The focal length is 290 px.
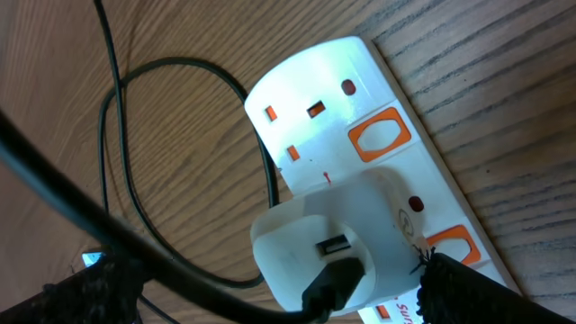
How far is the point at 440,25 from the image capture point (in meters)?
0.118

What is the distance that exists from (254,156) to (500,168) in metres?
0.129

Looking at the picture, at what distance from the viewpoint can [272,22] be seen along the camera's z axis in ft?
0.516

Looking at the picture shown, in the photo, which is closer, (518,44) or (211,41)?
(518,44)

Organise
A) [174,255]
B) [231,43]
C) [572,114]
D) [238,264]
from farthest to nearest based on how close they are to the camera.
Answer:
[174,255] → [238,264] → [231,43] → [572,114]

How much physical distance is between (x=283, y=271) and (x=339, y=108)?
7.1cm

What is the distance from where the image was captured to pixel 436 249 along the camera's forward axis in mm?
118

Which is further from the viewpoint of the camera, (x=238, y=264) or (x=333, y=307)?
(x=238, y=264)

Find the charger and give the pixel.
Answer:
(180, 261)

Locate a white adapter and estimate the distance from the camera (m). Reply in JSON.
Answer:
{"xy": [333, 224], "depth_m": 0.100}

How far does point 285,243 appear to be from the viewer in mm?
113

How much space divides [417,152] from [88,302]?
11.6cm

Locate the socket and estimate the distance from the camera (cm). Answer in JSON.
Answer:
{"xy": [325, 99], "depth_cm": 12.5}

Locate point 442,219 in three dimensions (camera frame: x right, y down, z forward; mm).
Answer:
(63, 23, 116)

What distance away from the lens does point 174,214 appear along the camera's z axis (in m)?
0.252

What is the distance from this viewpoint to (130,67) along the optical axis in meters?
0.233

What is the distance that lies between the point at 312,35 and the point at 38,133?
395 millimetres

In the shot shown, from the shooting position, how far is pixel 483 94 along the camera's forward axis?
116mm

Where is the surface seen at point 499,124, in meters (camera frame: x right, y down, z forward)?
(0.086, -0.014, 0.116)

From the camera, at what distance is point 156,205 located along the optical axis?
26.5cm
